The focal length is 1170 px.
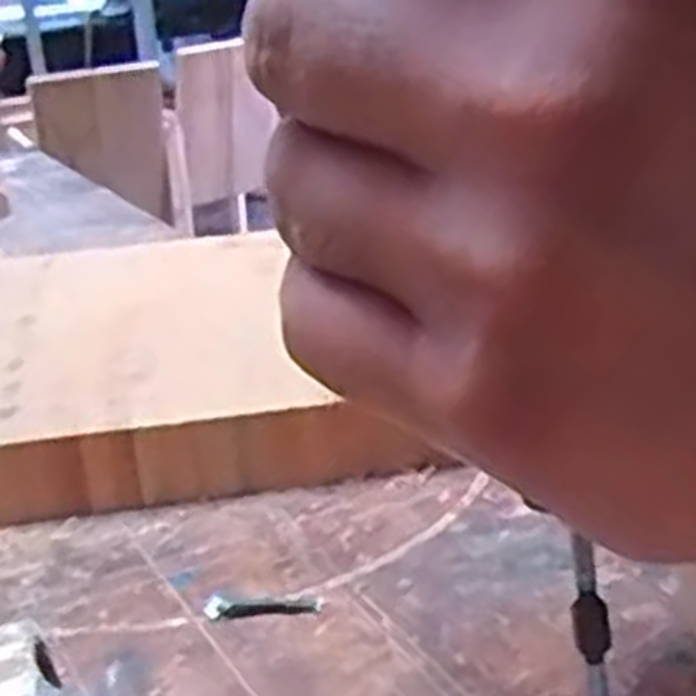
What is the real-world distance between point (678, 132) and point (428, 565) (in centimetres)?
35.4

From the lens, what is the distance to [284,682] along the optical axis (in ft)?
1.333

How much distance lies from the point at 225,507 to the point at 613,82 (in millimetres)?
417

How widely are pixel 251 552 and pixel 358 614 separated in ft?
0.225

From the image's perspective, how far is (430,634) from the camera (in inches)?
16.96

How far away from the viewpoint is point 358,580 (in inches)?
18.47

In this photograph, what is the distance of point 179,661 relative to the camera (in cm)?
42.2

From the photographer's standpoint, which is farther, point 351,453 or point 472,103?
point 351,453

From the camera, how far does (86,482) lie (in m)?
0.538

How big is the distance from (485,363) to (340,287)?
29 millimetres

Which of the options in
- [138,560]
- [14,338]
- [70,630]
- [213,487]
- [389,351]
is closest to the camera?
[389,351]

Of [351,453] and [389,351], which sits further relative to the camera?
[351,453]

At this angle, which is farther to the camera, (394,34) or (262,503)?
(262,503)

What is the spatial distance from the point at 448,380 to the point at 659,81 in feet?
0.146

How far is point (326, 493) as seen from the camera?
0.541m

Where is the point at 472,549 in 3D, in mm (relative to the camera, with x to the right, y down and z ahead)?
(52, 84, 486)

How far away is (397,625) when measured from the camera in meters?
0.438

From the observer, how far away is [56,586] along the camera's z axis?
18.79 inches

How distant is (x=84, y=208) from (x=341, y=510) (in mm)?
691

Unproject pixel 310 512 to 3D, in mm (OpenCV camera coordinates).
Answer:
(-17, 74, 525)

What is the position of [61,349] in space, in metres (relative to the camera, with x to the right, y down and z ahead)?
(-0.157, 0.001, 0.639)

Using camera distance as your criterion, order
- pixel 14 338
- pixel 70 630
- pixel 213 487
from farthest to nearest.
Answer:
1. pixel 14 338
2. pixel 213 487
3. pixel 70 630

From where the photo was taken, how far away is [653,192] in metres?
0.144
